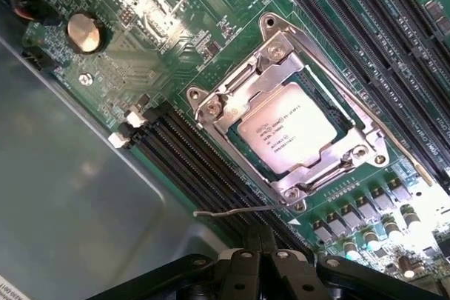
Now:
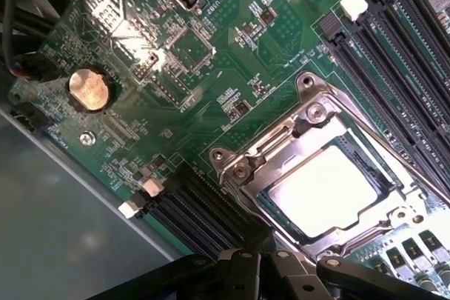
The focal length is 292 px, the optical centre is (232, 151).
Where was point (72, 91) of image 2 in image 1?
[70, 34]
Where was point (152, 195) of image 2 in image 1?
[134, 126]
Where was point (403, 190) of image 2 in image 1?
[364, 130]
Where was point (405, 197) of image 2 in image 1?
[364, 136]
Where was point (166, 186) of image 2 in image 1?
[147, 118]
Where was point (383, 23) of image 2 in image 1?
out of view
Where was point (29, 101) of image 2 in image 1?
[38, 46]
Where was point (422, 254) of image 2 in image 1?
[385, 195]
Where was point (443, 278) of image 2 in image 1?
[407, 220]
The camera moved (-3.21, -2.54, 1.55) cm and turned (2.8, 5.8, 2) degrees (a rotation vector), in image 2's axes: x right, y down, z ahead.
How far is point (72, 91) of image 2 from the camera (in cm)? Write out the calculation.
In image 1: (70, 34)
Lens distortion: small
Without the rotation = (70, 34) rotated by (-2.8, -5.8, -2) degrees = (28, 50)
Parallax in x = 28 - 72 = -44 px
Pixels from centre = 28 - 232 = -204 px
Depth = (focal length * move right - pixels from centre * move ahead) / parallax = (292 * (-3.21) - (-204) * 1.55) / (-44) = (-937.32 - (-316.2)) / (-44) = -621.12 / (-44) = 14.1 cm
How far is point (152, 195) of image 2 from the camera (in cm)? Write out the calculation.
In image 1: (134, 126)
Lens distortion: small
Without the rotation = (134, 126) rotated by (-2.8, -5.8, -2) degrees = (100, 144)
Parallax in x = 100 - 152 = -52 px
Pixels from centre = 100 - 232 = -132 px
Depth = (focal length * move right - pixels from centre * move ahead) / parallax = (292 * (-3.21) - (-132) * 1.55) / (-52) = (-937.32 - (-204.6)) / (-52) = -732.72 / (-52) = 14.1 cm
